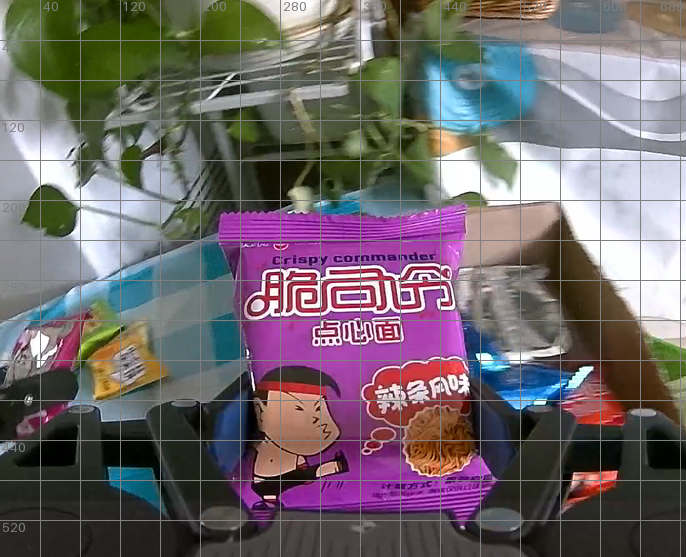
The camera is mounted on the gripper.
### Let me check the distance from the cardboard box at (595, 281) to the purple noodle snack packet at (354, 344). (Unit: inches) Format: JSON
{"value_in": 8.9}

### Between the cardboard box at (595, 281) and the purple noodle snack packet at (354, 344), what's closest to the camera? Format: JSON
{"value": "purple noodle snack packet"}

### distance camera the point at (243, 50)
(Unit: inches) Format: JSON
{"value_in": 11.0}

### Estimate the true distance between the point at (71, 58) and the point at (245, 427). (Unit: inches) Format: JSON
{"value_in": 10.1}

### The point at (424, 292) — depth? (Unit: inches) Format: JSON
{"value_in": 5.2}

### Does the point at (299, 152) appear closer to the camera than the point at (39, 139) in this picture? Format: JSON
{"value": false}

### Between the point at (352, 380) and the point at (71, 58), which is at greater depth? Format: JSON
{"value": "point at (71, 58)"}

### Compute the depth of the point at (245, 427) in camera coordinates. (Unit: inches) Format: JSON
{"value_in": 4.6}

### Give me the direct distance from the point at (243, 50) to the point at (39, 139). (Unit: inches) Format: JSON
{"value_in": 9.2}

